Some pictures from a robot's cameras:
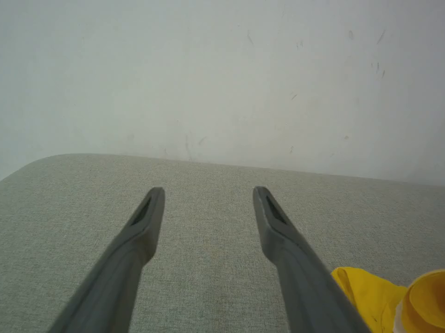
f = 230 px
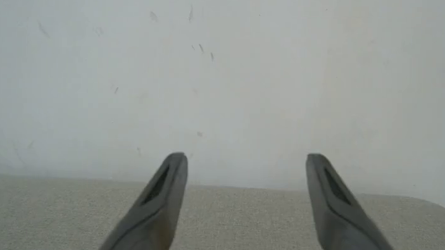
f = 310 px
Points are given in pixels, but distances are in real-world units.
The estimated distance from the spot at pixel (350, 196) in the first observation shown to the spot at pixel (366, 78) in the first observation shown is 29 cm.
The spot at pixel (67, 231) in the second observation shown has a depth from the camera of 39 cm.
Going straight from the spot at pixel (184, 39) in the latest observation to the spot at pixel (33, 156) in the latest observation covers 41 cm.
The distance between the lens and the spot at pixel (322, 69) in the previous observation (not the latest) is 47 cm.
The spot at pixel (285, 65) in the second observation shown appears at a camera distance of 52 cm.
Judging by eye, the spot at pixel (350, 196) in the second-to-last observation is 33 cm from the camera.
